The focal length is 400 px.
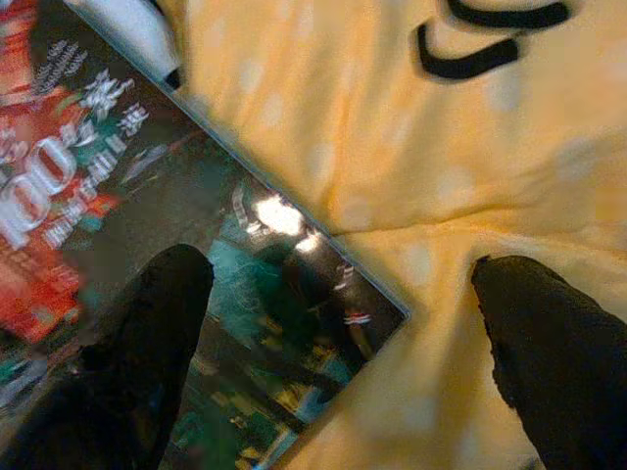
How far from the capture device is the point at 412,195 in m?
0.12

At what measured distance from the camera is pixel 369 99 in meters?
0.12

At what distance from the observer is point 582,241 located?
0.10m

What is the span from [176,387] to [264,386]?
5.9 cm

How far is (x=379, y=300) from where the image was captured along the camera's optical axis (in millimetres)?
119

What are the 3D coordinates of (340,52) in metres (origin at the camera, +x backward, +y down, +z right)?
(-0.128, -0.058, 0.009)

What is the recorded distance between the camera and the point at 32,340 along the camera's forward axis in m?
0.15

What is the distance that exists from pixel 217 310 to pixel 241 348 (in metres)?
0.01

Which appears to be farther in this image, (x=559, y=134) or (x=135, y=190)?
(x=135, y=190)

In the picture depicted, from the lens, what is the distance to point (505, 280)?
90 mm

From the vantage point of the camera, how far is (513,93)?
0.341 ft

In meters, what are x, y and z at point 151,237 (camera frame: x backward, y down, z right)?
(-0.141, 0.001, -0.057)

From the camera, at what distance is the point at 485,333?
0.11 metres

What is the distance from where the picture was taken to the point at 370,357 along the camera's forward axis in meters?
0.12

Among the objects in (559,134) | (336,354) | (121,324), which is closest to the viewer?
(121,324)

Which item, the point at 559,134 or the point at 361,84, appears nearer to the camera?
the point at 559,134

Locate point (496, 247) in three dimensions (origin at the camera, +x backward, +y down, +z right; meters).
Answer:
(-0.107, 0.004, 0.050)

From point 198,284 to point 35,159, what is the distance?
111mm

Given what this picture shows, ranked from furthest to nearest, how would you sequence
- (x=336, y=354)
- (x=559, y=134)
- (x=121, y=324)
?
(x=336, y=354)
(x=559, y=134)
(x=121, y=324)

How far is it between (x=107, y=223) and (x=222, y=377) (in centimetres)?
7.0

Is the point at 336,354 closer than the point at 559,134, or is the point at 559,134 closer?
the point at 559,134

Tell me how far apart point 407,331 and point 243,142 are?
0.274 ft

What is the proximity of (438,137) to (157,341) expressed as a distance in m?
0.09
